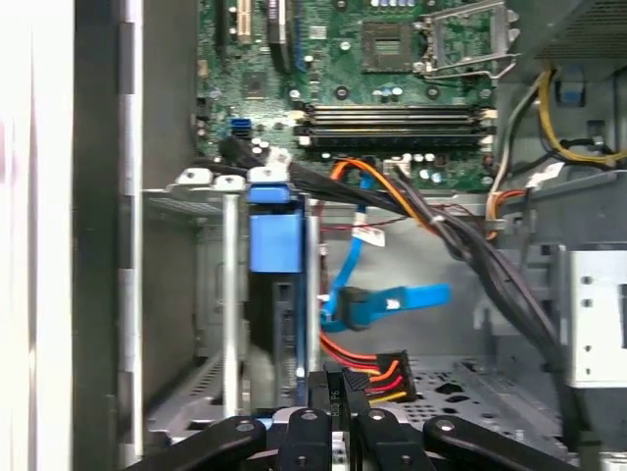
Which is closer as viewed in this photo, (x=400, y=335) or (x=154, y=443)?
(x=154, y=443)

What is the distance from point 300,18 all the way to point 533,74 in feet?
0.646

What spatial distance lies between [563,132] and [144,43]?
326mm

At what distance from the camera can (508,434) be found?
212mm

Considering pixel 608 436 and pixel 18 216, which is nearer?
pixel 608 436

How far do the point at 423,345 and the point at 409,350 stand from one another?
0.041ft

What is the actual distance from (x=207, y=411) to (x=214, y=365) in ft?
0.275

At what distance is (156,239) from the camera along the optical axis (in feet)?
0.788

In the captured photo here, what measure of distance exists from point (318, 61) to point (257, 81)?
54mm

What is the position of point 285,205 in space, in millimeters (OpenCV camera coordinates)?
(-12, -16, 183)

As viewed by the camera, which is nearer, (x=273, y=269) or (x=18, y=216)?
(x=273, y=269)

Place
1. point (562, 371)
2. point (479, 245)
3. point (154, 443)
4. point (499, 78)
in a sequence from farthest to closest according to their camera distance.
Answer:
point (499, 78) > point (479, 245) > point (562, 371) > point (154, 443)

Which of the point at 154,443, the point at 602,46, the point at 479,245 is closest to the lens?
the point at 154,443

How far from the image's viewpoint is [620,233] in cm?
18.7

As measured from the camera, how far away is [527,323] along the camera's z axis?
20.7cm

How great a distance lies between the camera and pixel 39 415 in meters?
0.337

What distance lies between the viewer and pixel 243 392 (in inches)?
7.15

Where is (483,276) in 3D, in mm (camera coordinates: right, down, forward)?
(101, 21, 227)

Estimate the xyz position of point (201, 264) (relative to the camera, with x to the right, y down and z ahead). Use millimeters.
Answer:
(-94, 21, 333)

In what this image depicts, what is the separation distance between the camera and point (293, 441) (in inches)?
3.95

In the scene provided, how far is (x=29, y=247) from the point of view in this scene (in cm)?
34.0

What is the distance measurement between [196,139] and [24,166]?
0.164 meters

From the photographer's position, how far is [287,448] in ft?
0.313
